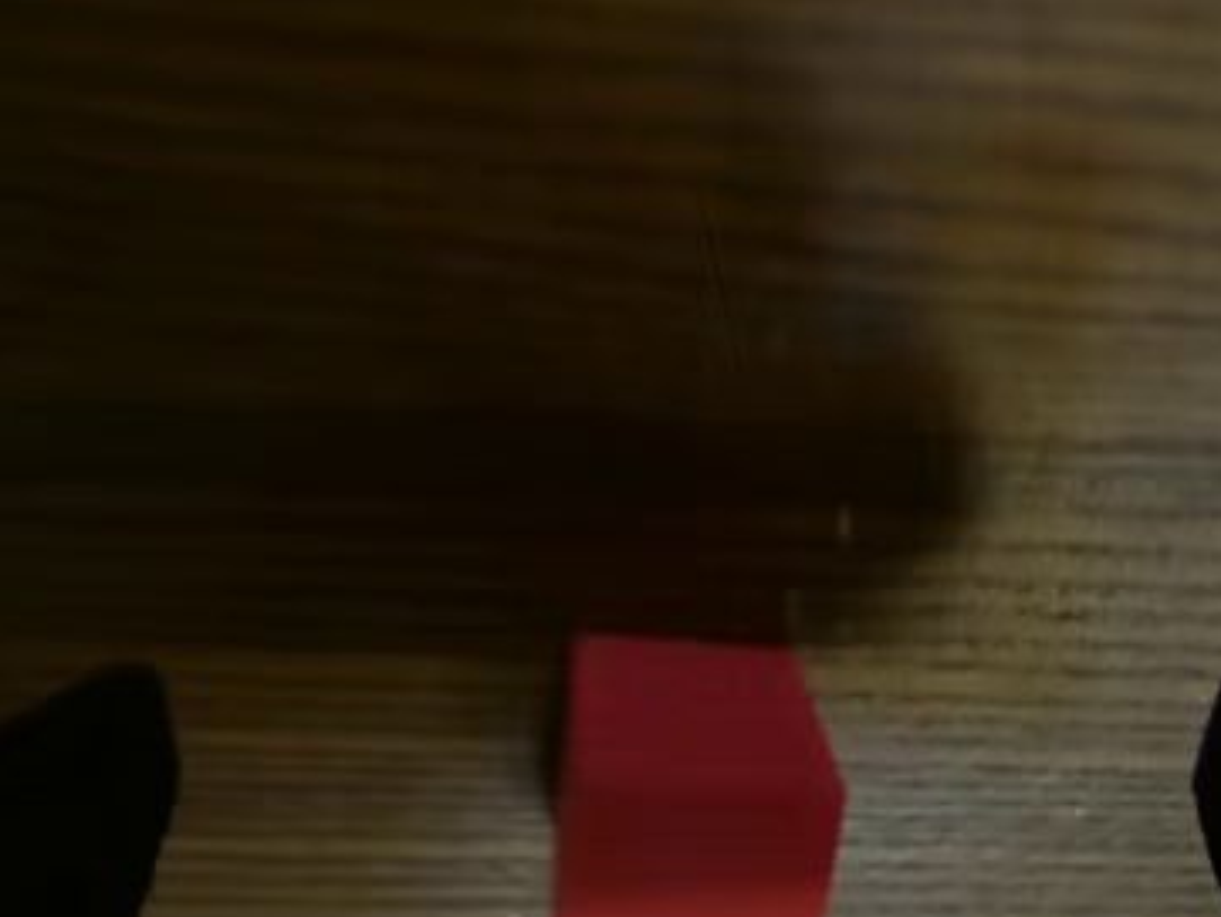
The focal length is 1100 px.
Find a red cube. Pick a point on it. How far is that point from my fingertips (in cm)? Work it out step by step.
Where the fingertips would meet: pixel (675, 740), depth ≈ 9.6 cm
Red cube: pixel (701, 773), depth ≈ 10.6 cm
Ahead = object depth - fingertip depth = 10.6 - 9.6 = 1.0 cm
Right of the fingertips ≈ 0.3 cm
Down from the fingertips ≈ 0.7 cm
Straight-line distance = √(ahead² + right² + down²) = √(1.0² + 0.3² + 0.7²) = 1.3 cm
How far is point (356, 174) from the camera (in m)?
0.12
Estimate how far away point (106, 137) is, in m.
0.12
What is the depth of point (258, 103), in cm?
11.6
